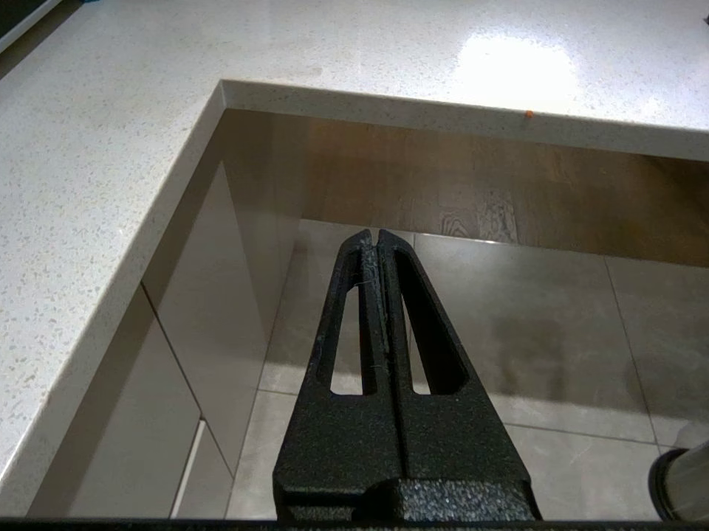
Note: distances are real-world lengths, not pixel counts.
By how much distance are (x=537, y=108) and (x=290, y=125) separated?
65.5 cm

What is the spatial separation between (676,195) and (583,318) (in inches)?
31.04

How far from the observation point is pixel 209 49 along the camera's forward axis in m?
0.593

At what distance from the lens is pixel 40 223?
38.5 cm

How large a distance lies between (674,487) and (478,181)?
3.746 feet

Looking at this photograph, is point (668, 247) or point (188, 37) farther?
point (668, 247)

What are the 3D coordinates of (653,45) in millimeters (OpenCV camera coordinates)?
(403, -298, 669)

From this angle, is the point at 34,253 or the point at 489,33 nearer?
the point at 34,253

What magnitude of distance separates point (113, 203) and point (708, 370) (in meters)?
1.554

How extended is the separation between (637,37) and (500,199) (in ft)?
3.676

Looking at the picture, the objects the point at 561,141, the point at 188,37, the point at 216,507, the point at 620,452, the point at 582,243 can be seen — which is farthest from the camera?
the point at 582,243

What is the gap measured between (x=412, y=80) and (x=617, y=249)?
1.356 meters

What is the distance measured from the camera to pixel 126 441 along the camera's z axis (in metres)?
0.450

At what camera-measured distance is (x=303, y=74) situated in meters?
0.567

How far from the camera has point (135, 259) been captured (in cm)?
38.5

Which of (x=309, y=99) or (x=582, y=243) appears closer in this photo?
(x=309, y=99)

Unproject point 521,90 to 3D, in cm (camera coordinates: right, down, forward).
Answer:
(19.6, -20.6, 57.7)

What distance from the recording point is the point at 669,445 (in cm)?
120.9

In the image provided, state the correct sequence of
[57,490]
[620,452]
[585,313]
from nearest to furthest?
[57,490] < [620,452] < [585,313]

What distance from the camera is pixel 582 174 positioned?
1910mm

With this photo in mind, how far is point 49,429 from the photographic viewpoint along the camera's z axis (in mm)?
298

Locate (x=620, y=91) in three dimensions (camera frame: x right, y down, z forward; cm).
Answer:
(31.5, -20.7, 58.7)

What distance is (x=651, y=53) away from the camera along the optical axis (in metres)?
0.655
